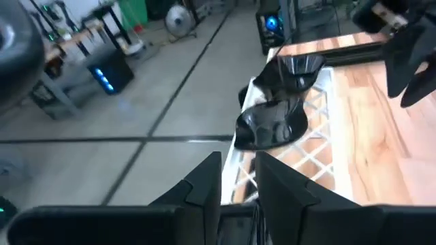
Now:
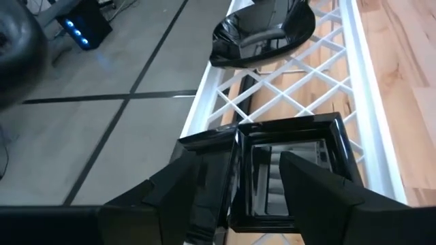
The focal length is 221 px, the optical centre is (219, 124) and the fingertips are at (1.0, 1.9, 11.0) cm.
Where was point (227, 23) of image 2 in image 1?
[248, 120]
